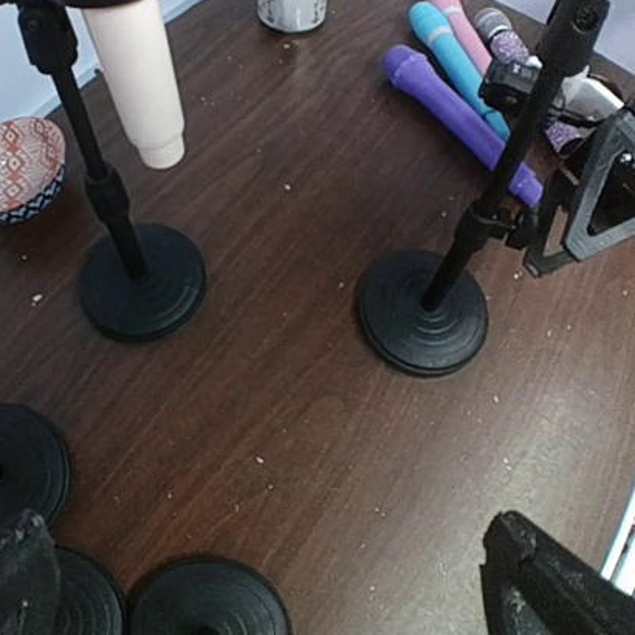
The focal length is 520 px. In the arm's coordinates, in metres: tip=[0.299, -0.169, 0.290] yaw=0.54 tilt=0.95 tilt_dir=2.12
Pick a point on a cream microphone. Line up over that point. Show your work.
Cream microphone: pixel (129, 37)
Spot straight below the gripper: (274, 554)
Offset right in the picture ≈ -0.058 m
Offset up in the picture ≈ 0.183 m
Picture right, in the arm's axes = (cos(yaw), sin(yaw)) = (cos(0.54), sin(0.54)) = (0.858, 0.514)
Picture up, in the arm's axes = (-sin(yaw), cos(yaw)) = (-0.514, 0.858)
Move = offset right × picture right + offset up × picture up = -0.058 × (0.858, 0.514) + 0.183 × (-0.514, 0.858) = (-0.144, 0.127) m
New position = tip + move = (0.299, -0.169) + (-0.144, 0.127) = (0.155, -0.042) m
Length of the move = √((-0.144)² + 0.127²) = 0.192 m
Already lined up (within 0.02 m)? 0.192 ≥ 0.02, so no
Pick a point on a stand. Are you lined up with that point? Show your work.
Stand: pixel (5, 463)
Spot straight below the gripper: (274, 554)
Offset right in the picture ≈ -0.202 m
Offset up in the picture ≈ 0.051 m
Picture right, in the arm's axes = (cos(yaw), sin(yaw)) = (cos(0.54), sin(0.54)) = (0.858, 0.514)
Picture up, in the arm's axes = (-sin(yaw), cos(yaw)) = (-0.514, 0.858)
Move = offset right × picture right + offset up × picture up = -0.202 × (0.858, 0.514) + 0.051 × (-0.514, 0.858) = (-0.200, -0.060) m
New position = tip + move = (0.299, -0.169) + (-0.200, -0.060) = (0.099, -0.229) m
Length of the move = √((-0.200)² + (-0.060)²) = 0.209 m
Lined up (within 0.02 m)? 0.209 ≥ 0.02, so no
